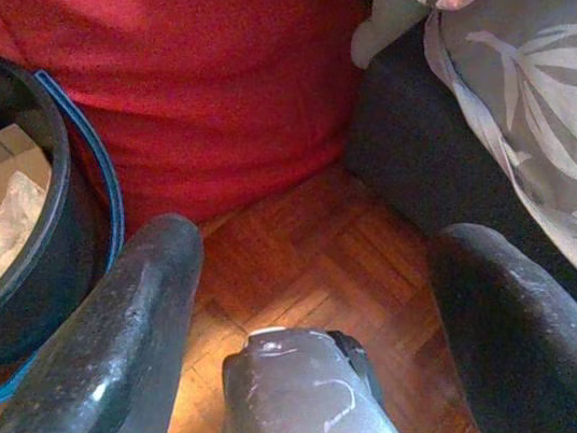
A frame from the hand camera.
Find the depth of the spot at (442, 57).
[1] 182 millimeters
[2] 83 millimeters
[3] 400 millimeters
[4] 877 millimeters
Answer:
3
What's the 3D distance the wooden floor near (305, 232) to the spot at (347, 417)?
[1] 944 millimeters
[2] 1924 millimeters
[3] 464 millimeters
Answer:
3
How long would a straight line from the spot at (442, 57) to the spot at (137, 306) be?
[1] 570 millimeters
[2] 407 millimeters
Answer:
2
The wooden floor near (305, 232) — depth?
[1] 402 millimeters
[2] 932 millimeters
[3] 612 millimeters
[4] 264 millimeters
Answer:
3
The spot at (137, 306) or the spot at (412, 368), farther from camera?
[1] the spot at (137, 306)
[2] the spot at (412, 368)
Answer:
2
